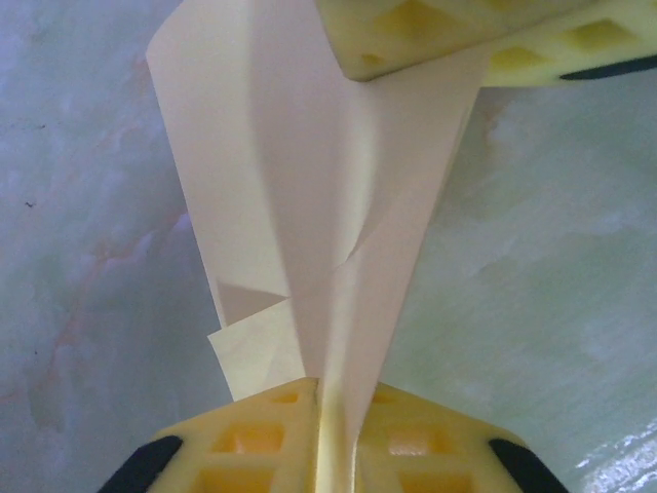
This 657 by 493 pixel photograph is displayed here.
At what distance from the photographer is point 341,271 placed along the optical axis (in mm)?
109

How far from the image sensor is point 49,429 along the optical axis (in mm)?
135

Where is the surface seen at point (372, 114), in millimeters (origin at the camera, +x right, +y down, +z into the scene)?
(12, -36, 112)

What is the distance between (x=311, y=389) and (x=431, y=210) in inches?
2.11

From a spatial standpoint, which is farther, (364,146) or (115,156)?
(115,156)

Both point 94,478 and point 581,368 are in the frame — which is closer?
point 581,368

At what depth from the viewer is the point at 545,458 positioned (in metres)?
0.09

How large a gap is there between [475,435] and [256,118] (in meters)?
0.10

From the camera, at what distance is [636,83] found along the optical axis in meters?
0.09

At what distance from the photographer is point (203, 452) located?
61 mm

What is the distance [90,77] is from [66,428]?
124mm

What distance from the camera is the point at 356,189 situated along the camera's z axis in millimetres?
111

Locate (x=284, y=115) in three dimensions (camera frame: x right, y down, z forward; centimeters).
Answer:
(-1.3, -3.9, 12.0)

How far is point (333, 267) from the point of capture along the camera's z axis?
0.361 ft

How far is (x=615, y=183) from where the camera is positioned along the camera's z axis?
0.303ft

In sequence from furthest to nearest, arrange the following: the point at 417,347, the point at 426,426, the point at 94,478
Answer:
1. the point at 94,478
2. the point at 417,347
3. the point at 426,426

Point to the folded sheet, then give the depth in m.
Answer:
[307, 206], 0.114 m
